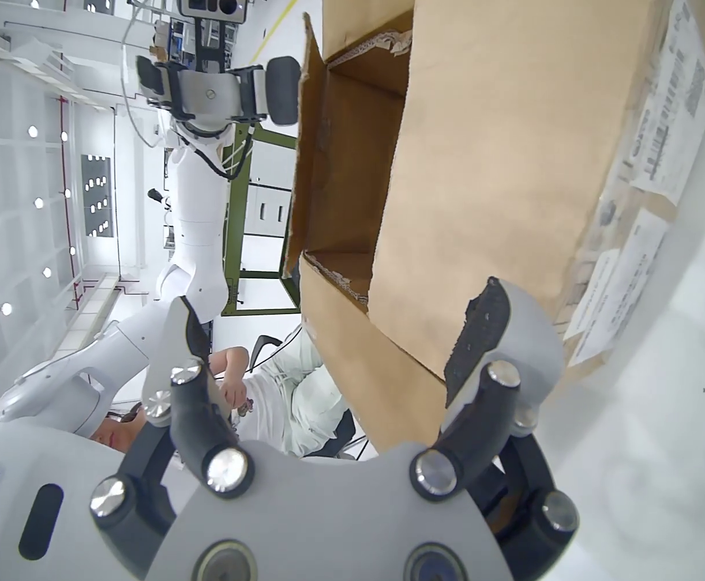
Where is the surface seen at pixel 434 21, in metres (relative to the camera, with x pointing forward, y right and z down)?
(0.159, 0.052, -0.169)

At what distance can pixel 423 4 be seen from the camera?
0.164 metres

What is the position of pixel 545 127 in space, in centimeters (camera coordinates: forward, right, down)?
(11.2, 8.2, -6.9)

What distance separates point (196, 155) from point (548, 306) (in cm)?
43.2

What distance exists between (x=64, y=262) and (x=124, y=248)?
121.9 centimetres

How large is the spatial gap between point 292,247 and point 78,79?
8126 mm

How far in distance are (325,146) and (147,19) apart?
716.4 centimetres

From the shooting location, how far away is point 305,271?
1.217ft

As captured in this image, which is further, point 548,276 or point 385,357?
point 385,357

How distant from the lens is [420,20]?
167 millimetres

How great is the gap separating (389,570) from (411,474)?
17 millimetres

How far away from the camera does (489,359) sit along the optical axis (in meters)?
0.080

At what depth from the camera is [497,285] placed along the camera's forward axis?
0.092m

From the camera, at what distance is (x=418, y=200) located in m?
0.179

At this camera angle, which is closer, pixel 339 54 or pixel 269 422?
pixel 339 54

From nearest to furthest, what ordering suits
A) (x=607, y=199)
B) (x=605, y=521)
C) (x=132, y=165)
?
(x=607, y=199)
(x=605, y=521)
(x=132, y=165)

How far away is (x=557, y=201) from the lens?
112 mm

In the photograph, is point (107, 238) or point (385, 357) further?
point (107, 238)

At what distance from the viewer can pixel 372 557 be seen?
0.156ft

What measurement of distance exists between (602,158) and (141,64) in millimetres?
295

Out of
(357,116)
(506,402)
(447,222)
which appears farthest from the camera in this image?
(357,116)

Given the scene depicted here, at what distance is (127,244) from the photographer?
5.757 metres

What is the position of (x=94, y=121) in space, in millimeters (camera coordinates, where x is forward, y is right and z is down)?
(5022, -5404, -3523)
